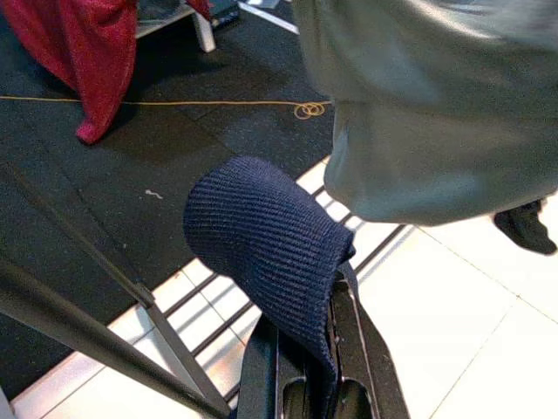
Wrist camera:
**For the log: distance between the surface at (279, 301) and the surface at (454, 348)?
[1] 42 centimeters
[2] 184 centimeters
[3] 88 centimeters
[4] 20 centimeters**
[3] 88 centimeters

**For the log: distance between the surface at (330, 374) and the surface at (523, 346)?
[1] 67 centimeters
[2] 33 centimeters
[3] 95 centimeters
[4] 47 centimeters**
[3] 95 centimeters

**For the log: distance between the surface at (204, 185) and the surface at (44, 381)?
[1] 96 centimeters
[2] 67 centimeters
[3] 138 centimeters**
[1] 96 centimeters

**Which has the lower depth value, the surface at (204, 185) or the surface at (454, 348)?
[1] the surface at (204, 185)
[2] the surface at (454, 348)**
[1] the surface at (204, 185)

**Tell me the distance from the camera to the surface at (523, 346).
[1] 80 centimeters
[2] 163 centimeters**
[1] 80 centimeters

